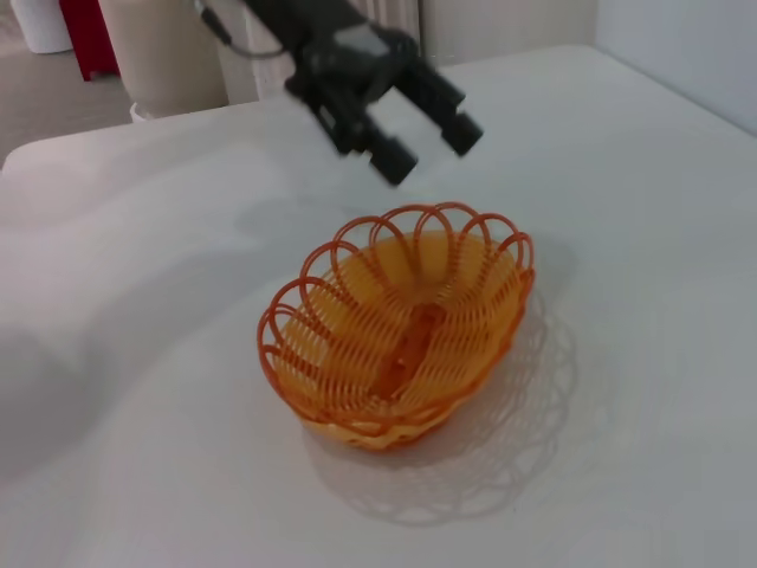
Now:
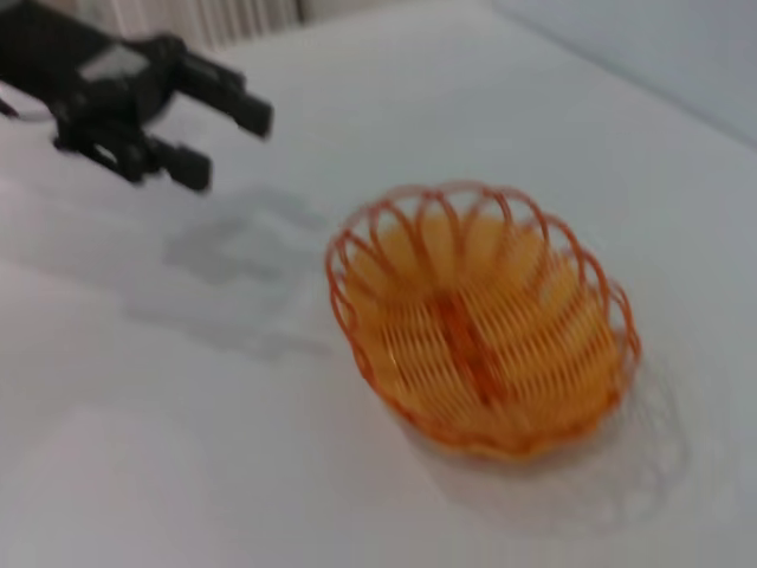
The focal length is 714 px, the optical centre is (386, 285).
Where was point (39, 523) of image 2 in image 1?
[143, 496]
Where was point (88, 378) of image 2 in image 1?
[202, 370]
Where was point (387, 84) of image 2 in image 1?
[508, 129]
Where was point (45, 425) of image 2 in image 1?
[159, 408]
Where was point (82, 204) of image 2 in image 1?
[213, 217]
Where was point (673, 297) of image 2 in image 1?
out of view
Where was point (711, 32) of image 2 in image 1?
out of view
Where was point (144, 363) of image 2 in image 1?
[254, 363]
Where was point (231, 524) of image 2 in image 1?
[319, 521]
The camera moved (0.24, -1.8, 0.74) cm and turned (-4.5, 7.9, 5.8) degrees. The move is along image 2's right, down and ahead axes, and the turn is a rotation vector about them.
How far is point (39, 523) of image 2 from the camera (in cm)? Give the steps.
Same point in image 1: (143, 496)
Lens distortion: small
Corrected for the turn = (143, 496) rotated by (4.5, -7.9, -5.8) degrees = (55, 475)
Parallax in y = 475 - 523 = -48 px
Pixels from centre = 475 - 285 = 190 px
Depth = (focal length × move down - pixels from centre × move ahead) / parallax = (714 × (-1.8) - 190 × 0.74) / (-48) = (-1285.2 - 140.6) / (-48) = -1425.8 / (-48) = 29.7 cm
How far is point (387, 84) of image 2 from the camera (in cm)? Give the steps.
Same point in image 1: (508, 129)
Lens distortion: small
Corrected for the turn = (508, 129) rotated by (4.5, -7.9, -5.8) degrees = (391, 65)
Parallax in y = 65 - 84 = -19 px
Pixels from centre = 65 - 285 = -220 px
Depth = (focal length × move down - pixels from centre × move ahead) / parallax = (714 × (-1.8) - (-220) × 0.74) / (-19) = (-1285.2 - (-162.8)) / (-19) = -1122.4 / (-19) = 59.1 cm
